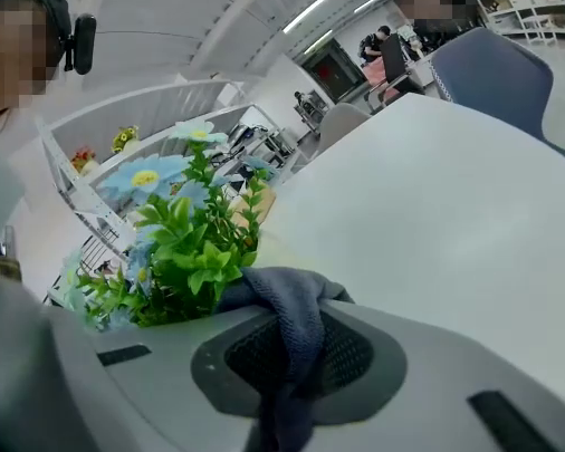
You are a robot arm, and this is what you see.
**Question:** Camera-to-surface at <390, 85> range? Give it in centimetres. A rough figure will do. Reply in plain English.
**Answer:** From where the picture was taken, the surface at <390, 85> is about 93 cm away.

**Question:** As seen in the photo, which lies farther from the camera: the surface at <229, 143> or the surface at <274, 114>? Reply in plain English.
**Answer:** Given the surface at <229, 143> and the surface at <274, 114>, the farther one from the lens is the surface at <274, 114>.

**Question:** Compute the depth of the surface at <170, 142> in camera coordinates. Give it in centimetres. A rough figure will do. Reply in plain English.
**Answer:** The surface at <170, 142> is at a depth of 100 cm.

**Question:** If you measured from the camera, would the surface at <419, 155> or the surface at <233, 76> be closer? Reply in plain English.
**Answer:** Of the surface at <419, 155> and the surface at <233, 76>, nearest the camera position is the surface at <419, 155>.

